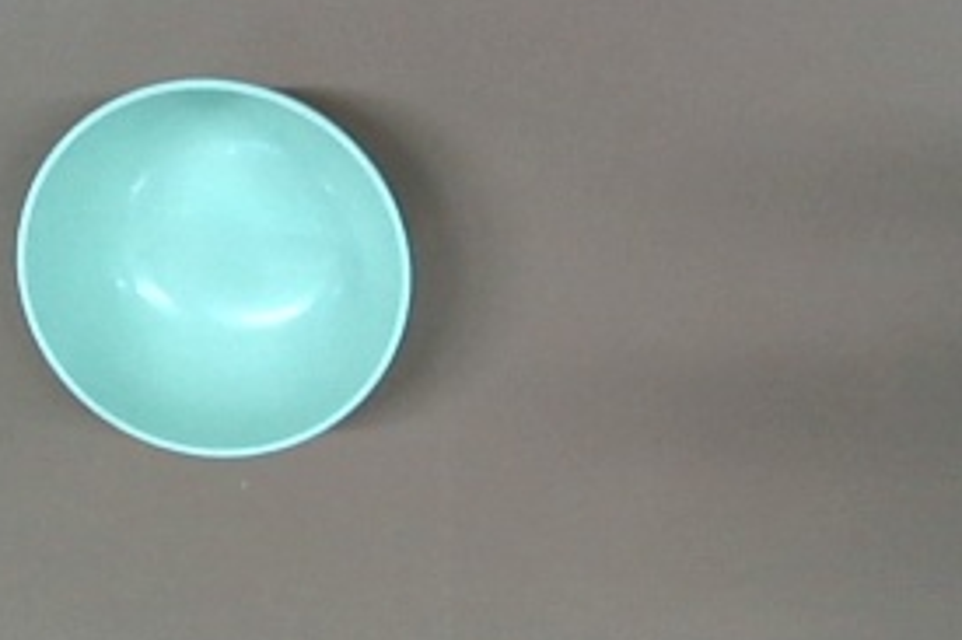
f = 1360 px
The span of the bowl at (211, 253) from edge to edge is 14 cm.
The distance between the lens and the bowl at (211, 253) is 51 cm.
